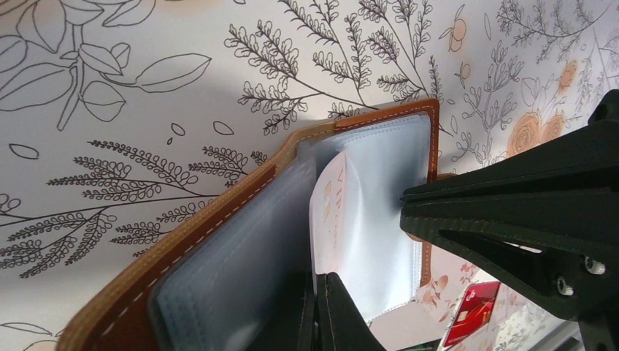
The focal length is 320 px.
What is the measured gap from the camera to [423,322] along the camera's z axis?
0.673ft

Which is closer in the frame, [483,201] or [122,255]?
[122,255]

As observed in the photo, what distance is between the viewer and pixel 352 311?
6.8 centimetres

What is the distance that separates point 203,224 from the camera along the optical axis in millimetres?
94

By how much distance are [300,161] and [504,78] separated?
0.439 feet

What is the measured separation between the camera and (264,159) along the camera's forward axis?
0.355ft

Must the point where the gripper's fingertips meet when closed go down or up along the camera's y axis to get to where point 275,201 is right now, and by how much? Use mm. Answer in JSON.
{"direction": "up", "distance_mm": 26}

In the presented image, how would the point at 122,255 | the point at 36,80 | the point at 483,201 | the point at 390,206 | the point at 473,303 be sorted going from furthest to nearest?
the point at 473,303 > the point at 390,206 > the point at 483,201 > the point at 122,255 > the point at 36,80

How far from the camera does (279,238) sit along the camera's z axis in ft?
0.32

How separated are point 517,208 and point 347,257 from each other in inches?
2.61

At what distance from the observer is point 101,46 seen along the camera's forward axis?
0.246 feet

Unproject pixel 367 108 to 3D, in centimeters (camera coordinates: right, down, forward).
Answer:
(2.2, -2.6, 12.6)

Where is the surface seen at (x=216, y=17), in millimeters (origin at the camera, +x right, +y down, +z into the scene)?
(-26, -43, 87)

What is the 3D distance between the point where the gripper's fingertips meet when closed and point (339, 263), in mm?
36

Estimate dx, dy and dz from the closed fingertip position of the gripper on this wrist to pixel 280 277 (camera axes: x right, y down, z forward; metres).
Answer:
(-0.011, -0.003, 0.001)

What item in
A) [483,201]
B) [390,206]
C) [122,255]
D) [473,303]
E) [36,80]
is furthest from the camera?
[473,303]

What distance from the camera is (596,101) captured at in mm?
251

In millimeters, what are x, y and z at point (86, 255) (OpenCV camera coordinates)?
(-63, 23, 87)

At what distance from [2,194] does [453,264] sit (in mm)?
212

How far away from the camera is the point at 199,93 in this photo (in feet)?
0.30

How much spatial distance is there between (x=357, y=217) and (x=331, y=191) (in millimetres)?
25

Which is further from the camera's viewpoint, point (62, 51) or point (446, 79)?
point (446, 79)

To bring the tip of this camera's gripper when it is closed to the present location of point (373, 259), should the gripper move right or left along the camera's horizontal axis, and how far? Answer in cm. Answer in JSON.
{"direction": "right", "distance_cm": 2.7}

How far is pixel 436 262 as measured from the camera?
18.8 cm

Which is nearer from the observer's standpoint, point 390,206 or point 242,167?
point 242,167

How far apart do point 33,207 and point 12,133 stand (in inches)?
0.73

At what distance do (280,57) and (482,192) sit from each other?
9.0cm
